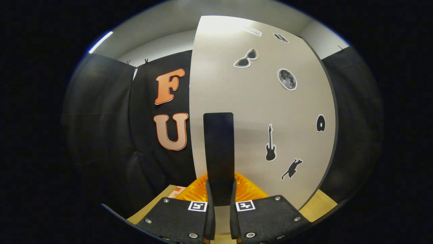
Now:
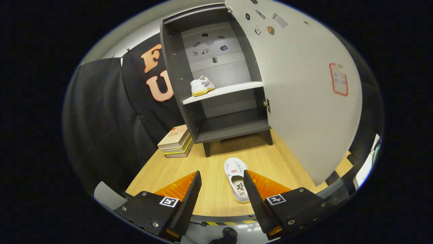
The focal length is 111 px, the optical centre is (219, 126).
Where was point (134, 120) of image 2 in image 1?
[131, 155]
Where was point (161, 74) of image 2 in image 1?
[174, 116]
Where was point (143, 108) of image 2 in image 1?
[143, 146]
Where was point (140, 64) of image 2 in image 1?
[153, 89]
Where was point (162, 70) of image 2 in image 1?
[178, 111]
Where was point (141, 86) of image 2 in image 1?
[147, 119]
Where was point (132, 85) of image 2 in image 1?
[137, 114]
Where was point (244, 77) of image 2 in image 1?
hidden
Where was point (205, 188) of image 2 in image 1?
out of view
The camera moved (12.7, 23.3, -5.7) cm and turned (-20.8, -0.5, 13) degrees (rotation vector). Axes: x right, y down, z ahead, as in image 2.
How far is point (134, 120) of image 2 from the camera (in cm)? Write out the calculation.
Match in image 1: (131, 155)
Lens distortion: too large to triangulate
Depth ≈ 81.9 cm
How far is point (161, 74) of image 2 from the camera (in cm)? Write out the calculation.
Match in image 1: (174, 116)
Lens distortion: too large to triangulate
Depth ≈ 70.3 cm
